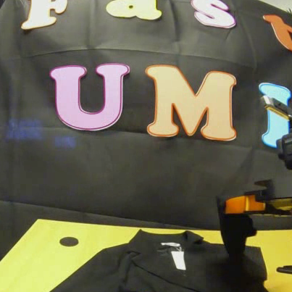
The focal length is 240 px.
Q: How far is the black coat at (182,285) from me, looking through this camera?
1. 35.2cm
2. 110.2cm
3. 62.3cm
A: 1
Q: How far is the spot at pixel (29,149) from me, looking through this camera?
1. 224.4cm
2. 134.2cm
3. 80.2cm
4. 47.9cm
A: 3
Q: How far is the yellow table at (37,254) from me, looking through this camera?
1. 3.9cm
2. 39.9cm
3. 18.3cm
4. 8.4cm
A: 2
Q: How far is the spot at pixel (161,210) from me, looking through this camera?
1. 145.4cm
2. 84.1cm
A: 2
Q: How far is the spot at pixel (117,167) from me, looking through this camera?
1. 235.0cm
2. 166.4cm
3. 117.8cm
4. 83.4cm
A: 4
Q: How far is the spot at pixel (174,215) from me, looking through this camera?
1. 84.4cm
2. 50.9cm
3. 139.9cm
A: 1
